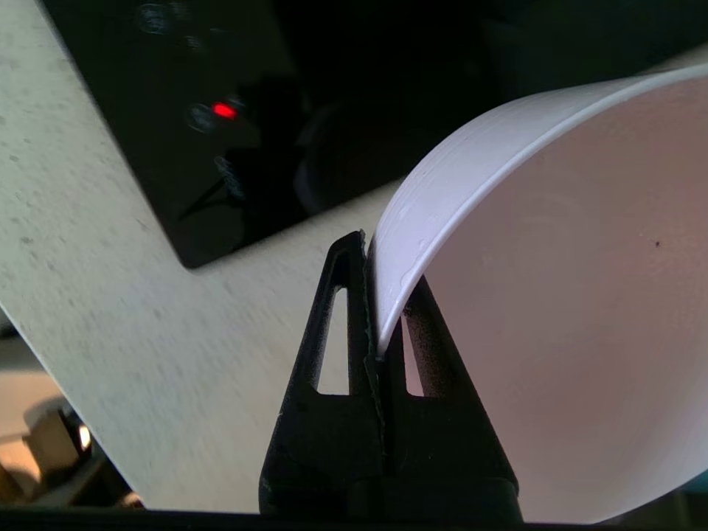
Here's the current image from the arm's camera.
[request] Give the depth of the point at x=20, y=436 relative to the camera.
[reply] ~898 mm
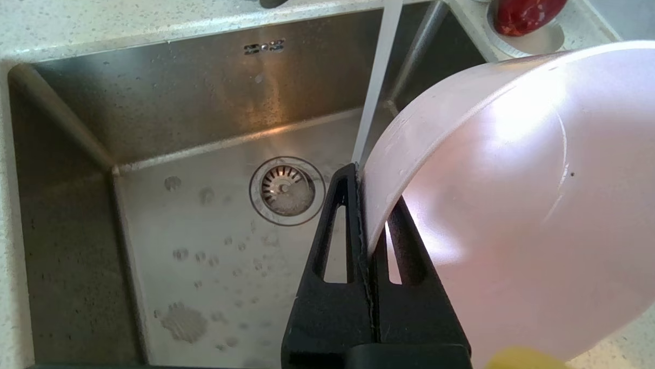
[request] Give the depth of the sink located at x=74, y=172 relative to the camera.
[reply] ~388 mm
